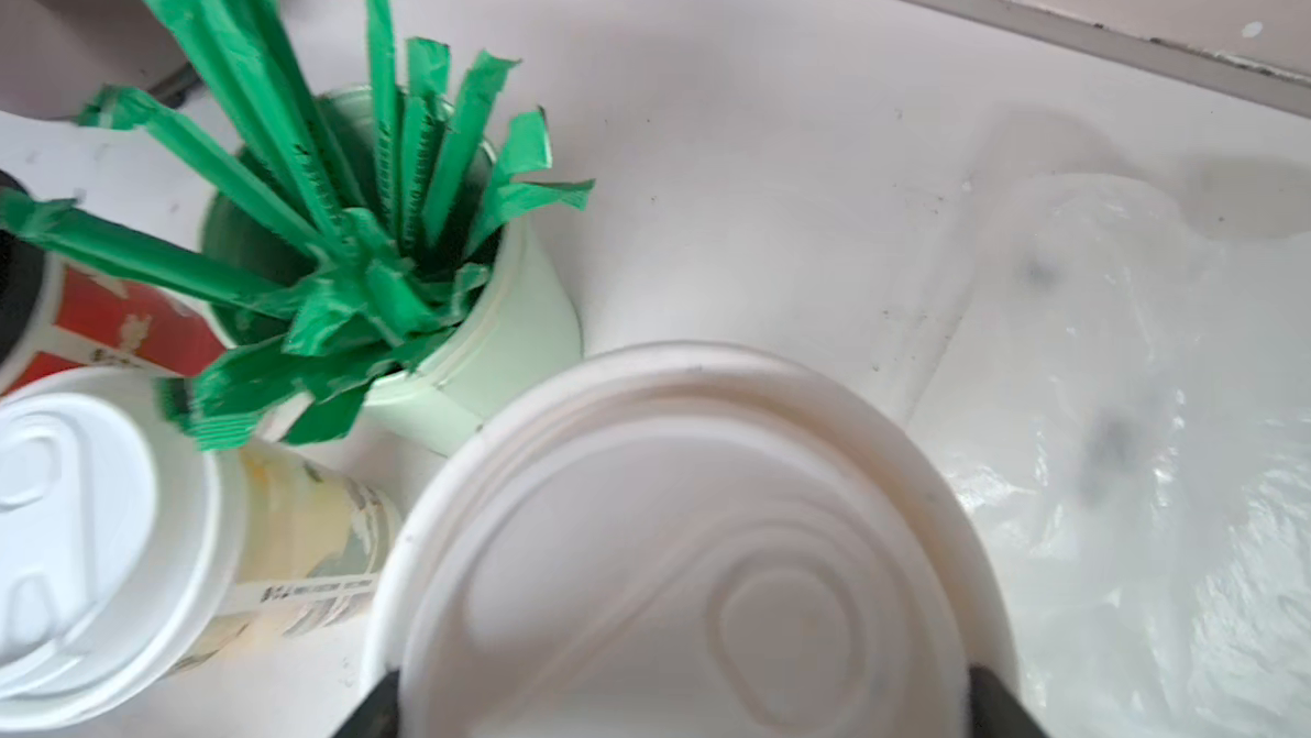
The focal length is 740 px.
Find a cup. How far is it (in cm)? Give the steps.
Location: (96, 555)
Edges: (63, 373), (177, 669)
Size in pixels = sqrt((177 - 63)**2 + (669 - 373)**2) = 317 px
Real size ~ 8.4 cm
Depth = focal length * real size / size in pixels = 740 * 8.4 / 317 = 19.6 cm
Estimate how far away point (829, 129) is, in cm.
43.3
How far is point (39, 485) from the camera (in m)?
0.197
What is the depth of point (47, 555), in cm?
19.1
